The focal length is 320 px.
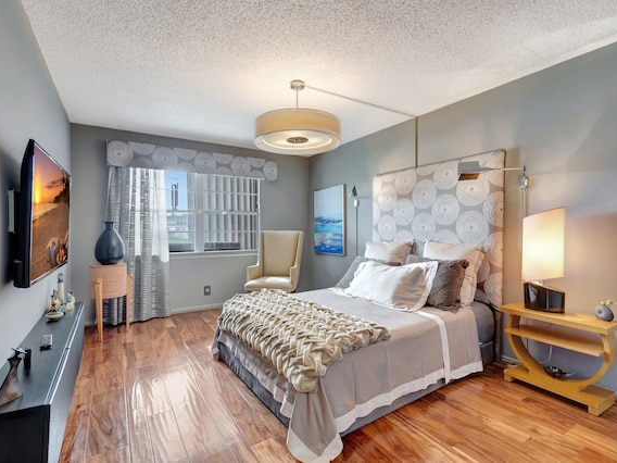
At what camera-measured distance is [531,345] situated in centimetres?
258

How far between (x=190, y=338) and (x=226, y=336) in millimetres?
900

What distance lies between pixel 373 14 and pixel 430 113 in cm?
178

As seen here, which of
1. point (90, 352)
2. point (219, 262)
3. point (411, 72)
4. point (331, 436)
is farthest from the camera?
point (219, 262)

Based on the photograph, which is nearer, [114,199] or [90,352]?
[90,352]

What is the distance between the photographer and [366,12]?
1.83 meters

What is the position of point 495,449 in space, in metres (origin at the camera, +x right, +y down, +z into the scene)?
(0.99, 1.15, 1.67)

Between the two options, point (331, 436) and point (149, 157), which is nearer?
point (331, 436)

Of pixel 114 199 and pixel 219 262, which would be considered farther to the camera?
pixel 219 262

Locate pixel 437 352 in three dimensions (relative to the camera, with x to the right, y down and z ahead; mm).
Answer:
(903, 850, 2229)

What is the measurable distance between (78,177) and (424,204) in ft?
13.0

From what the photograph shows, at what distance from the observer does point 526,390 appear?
7.45 ft

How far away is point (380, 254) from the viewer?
3.44 metres

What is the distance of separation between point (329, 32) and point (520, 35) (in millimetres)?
1246

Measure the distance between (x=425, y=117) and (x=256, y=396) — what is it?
311 centimetres

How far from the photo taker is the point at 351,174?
175 inches

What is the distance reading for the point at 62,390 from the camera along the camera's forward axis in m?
1.50

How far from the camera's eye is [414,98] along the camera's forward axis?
3029 mm

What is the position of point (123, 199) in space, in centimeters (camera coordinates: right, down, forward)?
(-227, -39, 390)

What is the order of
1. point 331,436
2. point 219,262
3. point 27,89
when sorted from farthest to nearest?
point 219,262
point 27,89
point 331,436

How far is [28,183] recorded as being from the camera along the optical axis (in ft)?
5.08

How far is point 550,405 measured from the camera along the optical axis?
6.83 feet

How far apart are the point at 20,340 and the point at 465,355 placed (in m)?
2.92
